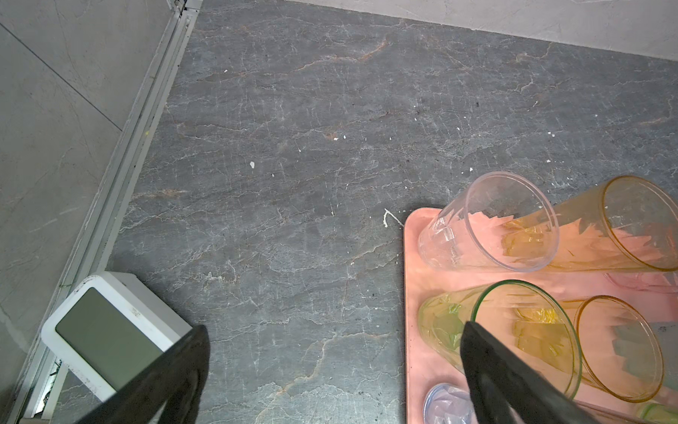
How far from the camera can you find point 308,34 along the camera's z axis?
44.1 cm

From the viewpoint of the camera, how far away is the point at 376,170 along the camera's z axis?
1.243 feet

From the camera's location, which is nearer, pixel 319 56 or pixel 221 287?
pixel 221 287

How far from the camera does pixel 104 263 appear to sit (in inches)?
12.31

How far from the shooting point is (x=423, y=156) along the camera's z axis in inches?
15.47

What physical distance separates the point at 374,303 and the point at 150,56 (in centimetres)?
55.1

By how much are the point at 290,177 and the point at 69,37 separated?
12.65 inches

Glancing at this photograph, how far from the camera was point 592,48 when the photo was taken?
50.2 cm

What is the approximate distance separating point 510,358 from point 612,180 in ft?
0.880

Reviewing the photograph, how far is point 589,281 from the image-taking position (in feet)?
1.185

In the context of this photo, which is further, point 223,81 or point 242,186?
point 223,81

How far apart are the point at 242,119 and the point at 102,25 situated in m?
0.229

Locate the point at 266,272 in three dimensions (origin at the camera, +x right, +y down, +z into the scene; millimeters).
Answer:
(-92, 70, 326)

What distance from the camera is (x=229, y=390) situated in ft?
0.950

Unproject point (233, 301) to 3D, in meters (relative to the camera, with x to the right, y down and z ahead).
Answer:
(-0.129, 0.100, 0.314)

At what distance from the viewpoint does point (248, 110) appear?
0.388 meters

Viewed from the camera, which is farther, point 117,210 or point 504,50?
point 504,50
